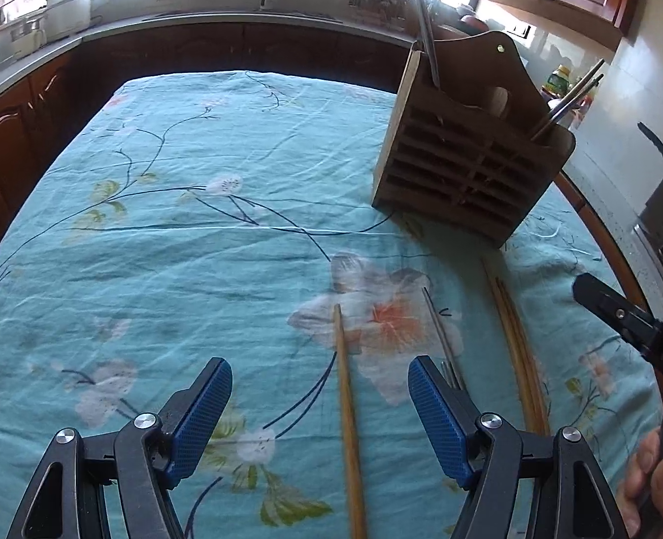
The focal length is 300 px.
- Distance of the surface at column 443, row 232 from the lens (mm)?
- 259 mm
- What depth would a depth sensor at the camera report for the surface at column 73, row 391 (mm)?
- 112 mm
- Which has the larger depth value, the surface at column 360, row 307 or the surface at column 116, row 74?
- the surface at column 116, row 74
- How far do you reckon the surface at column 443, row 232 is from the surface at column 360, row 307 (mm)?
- 121 mm
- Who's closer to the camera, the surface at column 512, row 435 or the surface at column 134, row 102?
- the surface at column 512, row 435
